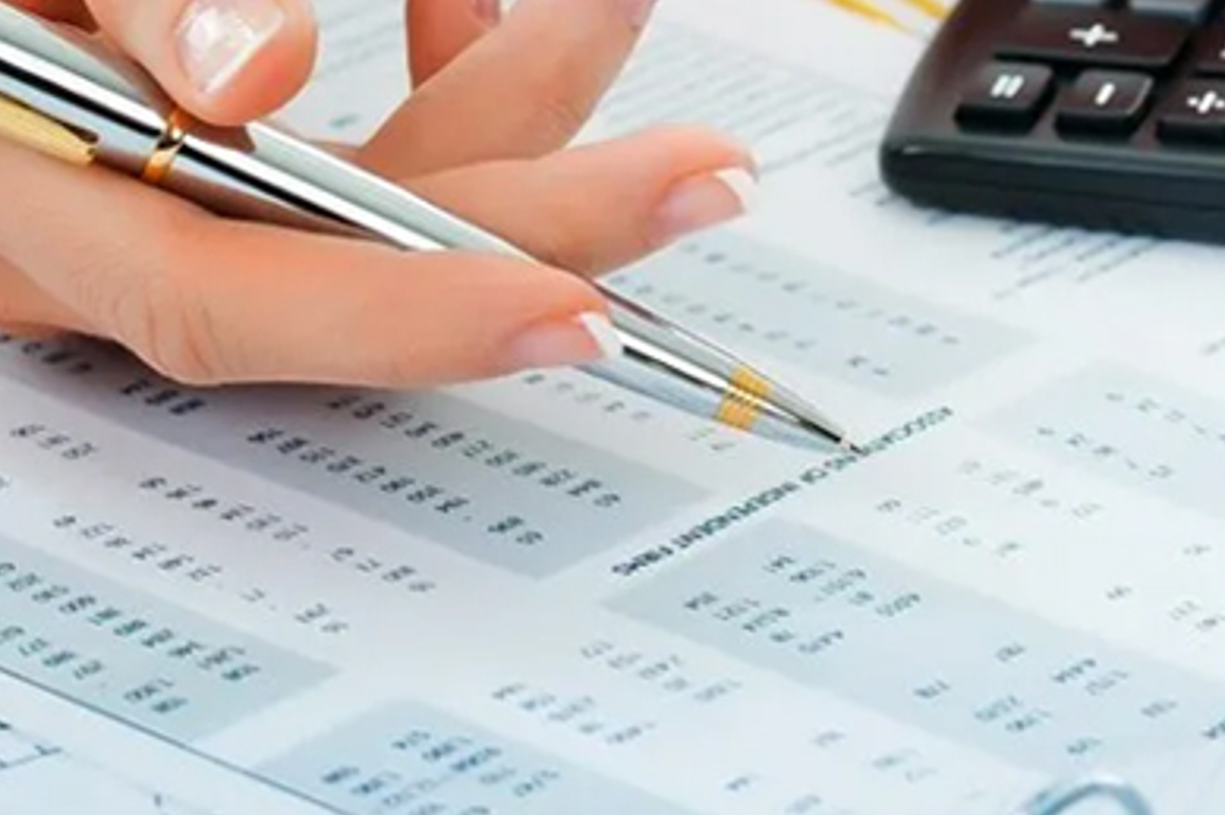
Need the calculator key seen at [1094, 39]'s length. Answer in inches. roughly 0.9 inches
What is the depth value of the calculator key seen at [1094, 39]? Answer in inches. roughly 24.8 inches
